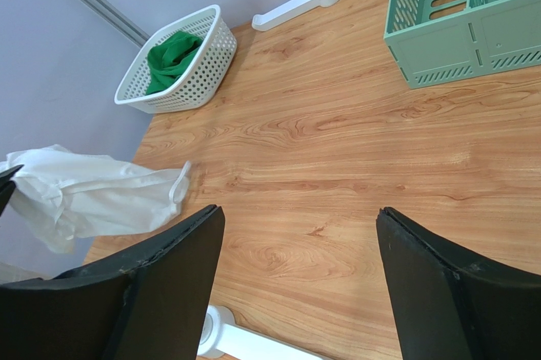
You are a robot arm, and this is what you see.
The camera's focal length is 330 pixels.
the cloth located at <85, 195> along-axis offset from the gripper tips (cm): 19.7
the cloth located at <85, 195> lateral side vs the fingertips: left
